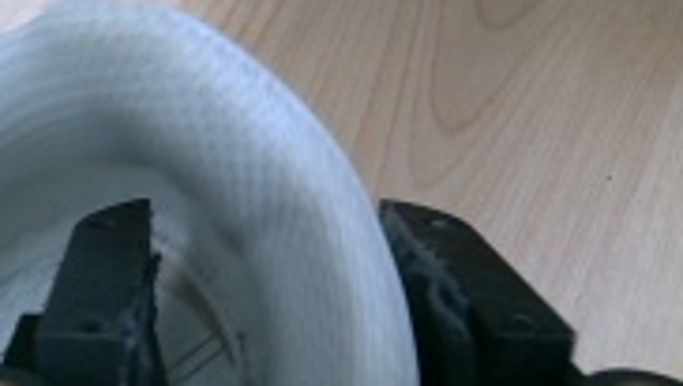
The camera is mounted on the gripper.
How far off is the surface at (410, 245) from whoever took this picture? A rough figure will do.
roughly 10 cm
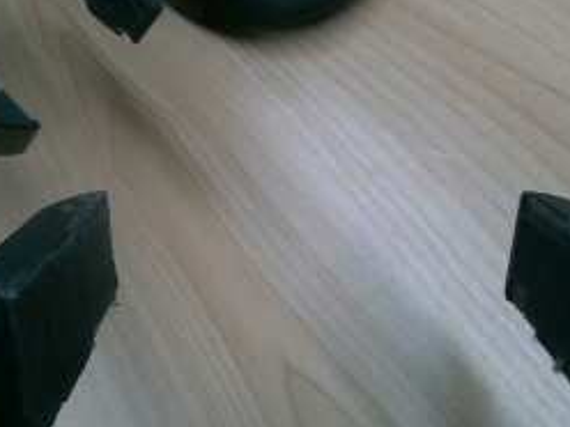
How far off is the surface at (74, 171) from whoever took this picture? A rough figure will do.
roughly 19 cm
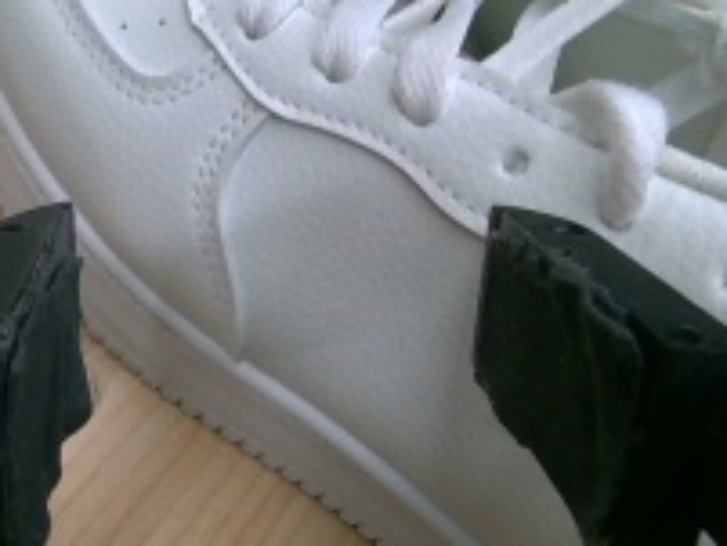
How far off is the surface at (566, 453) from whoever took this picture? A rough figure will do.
roughly 9 cm
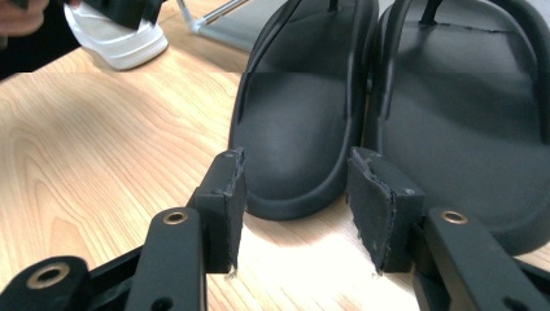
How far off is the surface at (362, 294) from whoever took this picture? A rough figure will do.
roughly 15 cm
